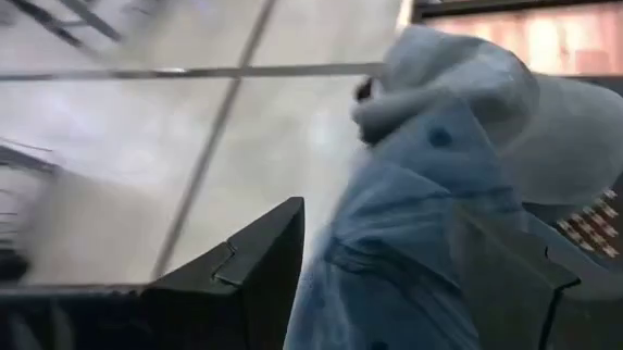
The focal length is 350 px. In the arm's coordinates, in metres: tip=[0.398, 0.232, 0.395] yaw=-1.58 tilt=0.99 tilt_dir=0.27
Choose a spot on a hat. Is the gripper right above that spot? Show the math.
Hat: at (557, 121)
Going straight down, the gripper lands at: (427, 271)
Gap right in the picture ≈ 0.090 m
Gap up in the picture ≈ 0.112 m
Picture right, in the arm's axes = (cos(yaw), sin(yaw)) = (cos(-1.58), sin(-1.58)) = (-0.009, -1.000)
Picture up, in the arm's axes = (-sin(yaw), cos(yaw)) = (1.000, -0.009)
Move = gap right × picture right + gap up × picture up = 0.090 × (-0.009, -1.000) + 0.112 × (1.000, -0.009) = (0.111, -0.091) m
Goal = tip + move = (0.398, 0.232) + (0.111, -0.091) = (0.509, 0.141) m
Length of the move = √(0.111² + (-0.091)²) = 0.144 m
Lined up (within 0.02 m)? 0.144 ≥ 0.02, so no
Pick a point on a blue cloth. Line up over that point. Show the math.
Blue cloth: at (377, 301)
Going straight down, the gripper lands at: (427, 271)
Gap right in the picture ≈ -0.027 m
Gap up in the picture ≈ -0.010 m
Picture right, in the arm's axes = (cos(yaw), sin(yaw)) = (cos(-1.58), sin(-1.58)) = (-0.009, -1.000)
Picture up, in the arm's axes = (-sin(yaw), cos(yaw)) = (1.000, -0.009)
Move = gap right × picture right + gap up × picture up = -0.027 × (-0.009, -1.000) + (-0.010) × (1.000, -0.009) = (-0.010, 0.027) m
Goal = tip + move = (0.398, 0.232) + (-0.010, 0.027) = (0.388, 0.259) m
Length of the move = √((-0.010)² + 0.027²) = 0.029 m
Already lined up (within 0.02 m)? 0.029 ≥ 0.02, so no
